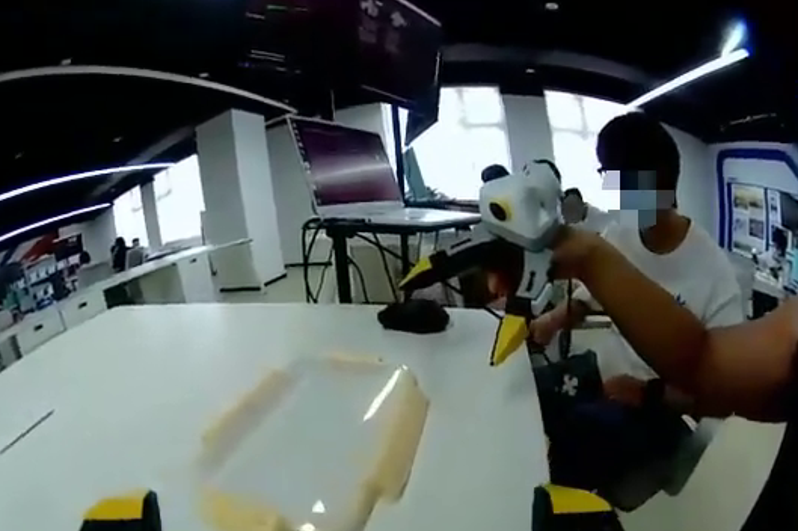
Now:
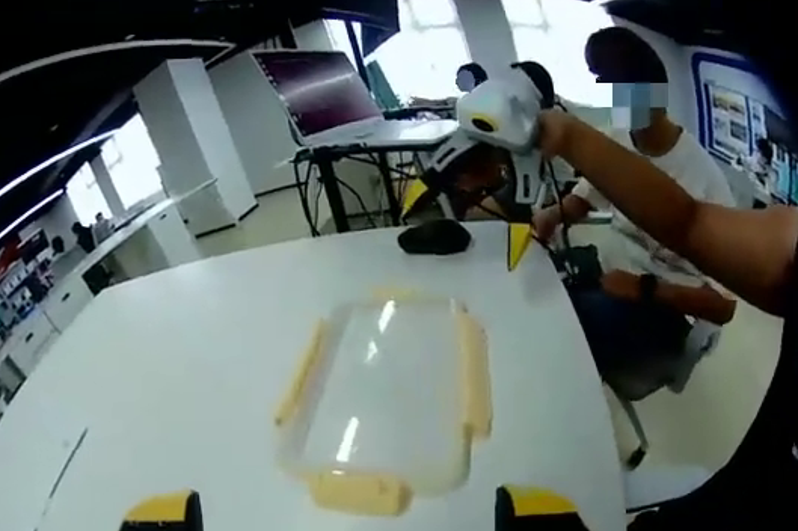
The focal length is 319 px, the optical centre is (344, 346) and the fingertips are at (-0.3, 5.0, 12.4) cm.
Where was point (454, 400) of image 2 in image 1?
[367, 459]
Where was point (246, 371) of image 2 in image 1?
[197, 396]
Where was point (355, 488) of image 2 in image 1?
[235, 512]
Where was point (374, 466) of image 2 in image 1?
[265, 499]
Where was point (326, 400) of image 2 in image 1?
[256, 435]
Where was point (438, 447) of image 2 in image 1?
[334, 498]
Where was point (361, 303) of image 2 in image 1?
[319, 363]
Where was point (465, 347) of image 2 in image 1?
[397, 413]
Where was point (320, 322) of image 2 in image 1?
[273, 371]
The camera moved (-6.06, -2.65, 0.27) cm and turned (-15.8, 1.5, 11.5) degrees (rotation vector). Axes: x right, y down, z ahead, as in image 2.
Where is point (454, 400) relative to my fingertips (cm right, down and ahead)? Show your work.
In image 1: (367, 459)
Lens distortion: small
Without the rotation = (367, 459) rotated by (15.8, -1.5, -11.5) degrees = (370, 362)
Parallax in x = 370 − 454 = -84 px
Pixels from centre = 370 − 344 = 26 px
Depth = (focal length × move right − pixels from centre × move ahead) / parallax = (319 × (-6.06) − 26 × 0.27) / (-84) = (-1933.14 − 7.02) / (-84) = -1940.16 / (-84) = 23.1 cm
Right of the camera ≈ 8.4 cm
Down from the camera ≈ 4.1 cm
Offset = (right, down, depth) − fingertips = (8.4, 4.1, 23.1) − (-0.3, 5.0, 12.4) = (8.7, -0.9, 10.7) cm
Between the fingers? no
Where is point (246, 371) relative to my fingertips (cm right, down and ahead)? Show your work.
In image 1: (197, 396)
Lens distortion: too large to triangulate
Depth by eye ≈ 32.1 cm
Right of the camera ≈ -10.2 cm
Down from the camera ≈ 2.6 cm
Offset = (right, down, depth) − fingertips = (-10.2, 2.6, 32.1) − (-0.3, 5.0, 12.4) = (-9.9, -2.4, 19.7) cm
Between the fingers? no
